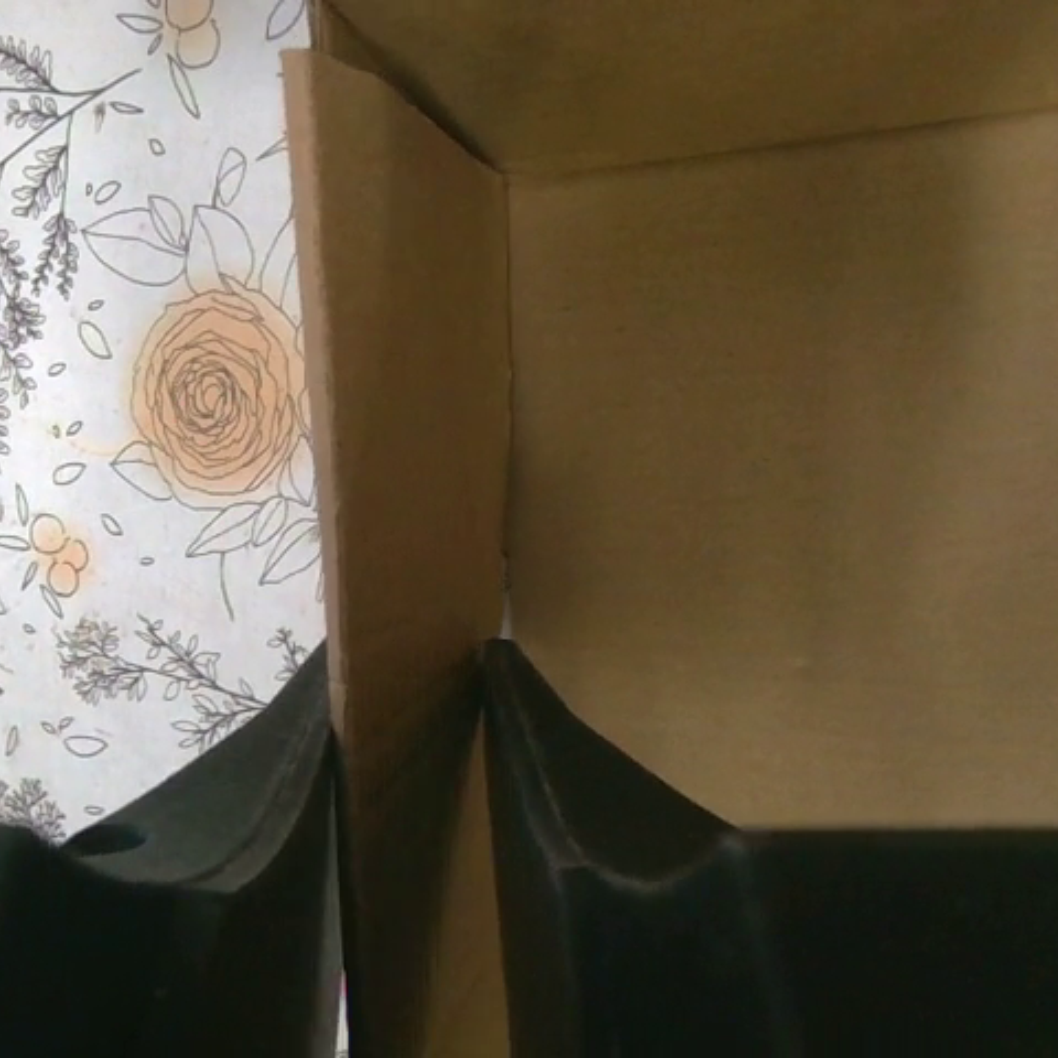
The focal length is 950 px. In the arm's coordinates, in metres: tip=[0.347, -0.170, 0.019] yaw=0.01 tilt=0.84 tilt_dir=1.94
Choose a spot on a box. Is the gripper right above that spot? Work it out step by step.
Box: pixel (836, 303)
Spot straight below the gripper: (467, 636)
Offset right in the picture ≈ 0.059 m
Offset up in the picture ≈ 0.054 m
Picture right, in the arm's axes = (cos(yaw), sin(yaw)) = (cos(0.01), sin(0.01)) = (1.000, 0.010)
Picture up, in the arm's axes = (-sin(yaw), cos(yaw)) = (-0.010, 1.000)
Move = offset right · picture right + offset up · picture up = 0.059 · (1.000, 0.010) + 0.054 · (-0.010, 1.000) = (0.058, 0.055) m
New position = tip + move = (0.347, -0.170) + (0.058, 0.055) = (0.405, -0.115) m
Length of the move = √(0.058² + 0.055²) = 0.080 m
Lined up (within 0.02 m)? 0.080 ≥ 0.02, so no
